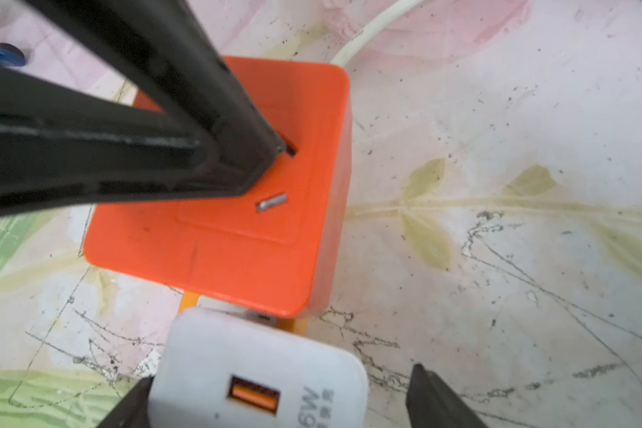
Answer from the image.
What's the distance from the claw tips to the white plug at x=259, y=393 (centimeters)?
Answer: 1.8
